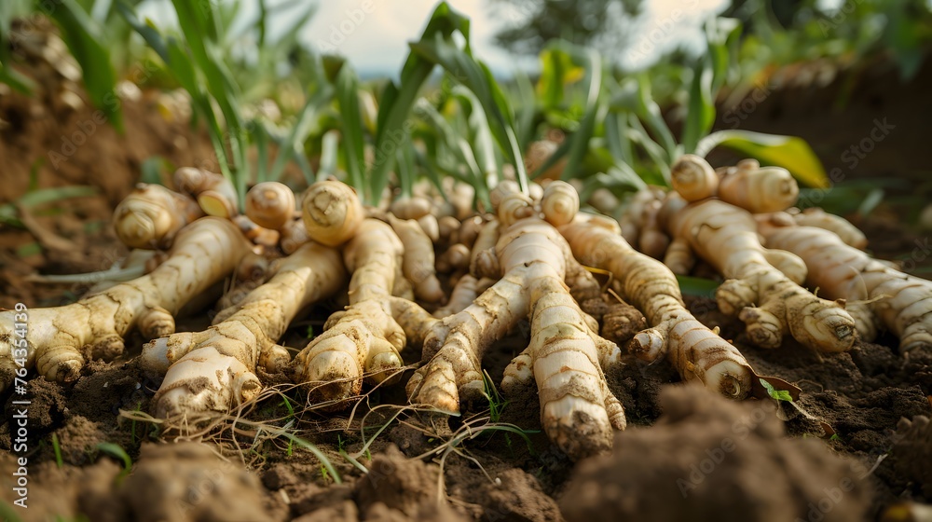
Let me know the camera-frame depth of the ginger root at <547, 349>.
Maybe 28.0 cm.
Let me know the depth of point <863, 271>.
Maybe 36.0 cm.
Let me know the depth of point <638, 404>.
Maybe 28.8 cm.
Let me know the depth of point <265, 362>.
Maybe 31.2 cm.
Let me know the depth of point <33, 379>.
Maybe 30.0 cm.
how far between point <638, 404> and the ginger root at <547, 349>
roughly 5.0 cm
